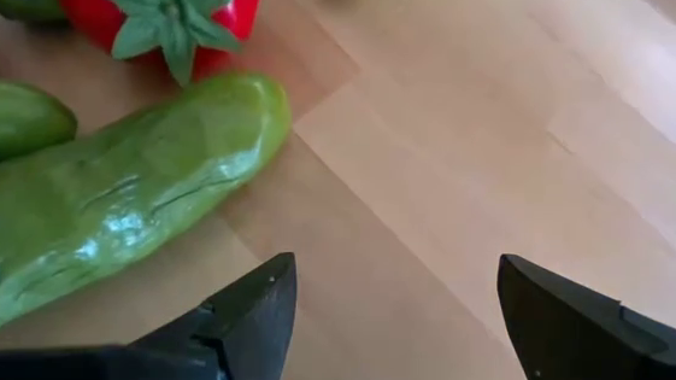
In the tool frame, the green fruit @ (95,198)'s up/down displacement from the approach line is 1.6 centimetres up.
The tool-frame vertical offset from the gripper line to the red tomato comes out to 7.1 centimetres up.
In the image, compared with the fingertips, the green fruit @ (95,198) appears higher.
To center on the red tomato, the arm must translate left.
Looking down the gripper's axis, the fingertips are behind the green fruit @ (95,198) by 2.0 centimetres.
